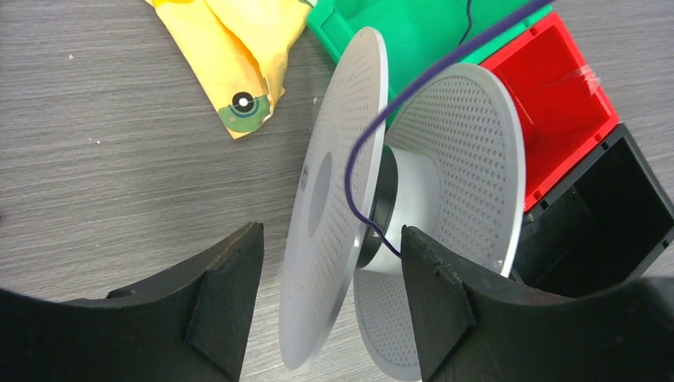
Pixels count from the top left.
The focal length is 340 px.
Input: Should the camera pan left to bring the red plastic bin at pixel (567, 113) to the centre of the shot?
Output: no
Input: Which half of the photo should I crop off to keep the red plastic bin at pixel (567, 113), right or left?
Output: left
